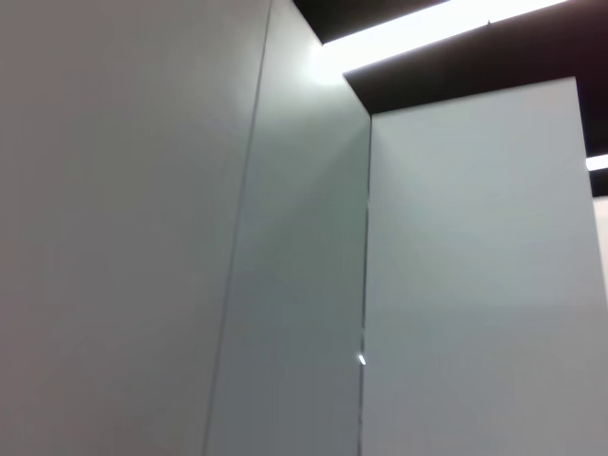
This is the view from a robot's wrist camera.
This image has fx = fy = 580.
Between the ceiling light near (399, 28) and the point at (274, 22), the object deeper in the scene is the ceiling light near (399, 28).
Seen from the camera, the point at (191, 442) lies at a depth of 619 mm.
The straight-line distance between the point at (586, 64) and the point at (409, 275) is 1527 mm.
The camera sees the point at (518, 352) at a depth of 894 mm.
Given the point at (586, 64) and the point at (281, 318), the farther one from the lens is the point at (586, 64).
The point at (129, 329) lies at roughly 567 mm from the camera.
distance from the point at (518, 352) to the ceiling light near (399, 28) is roughly 594 mm
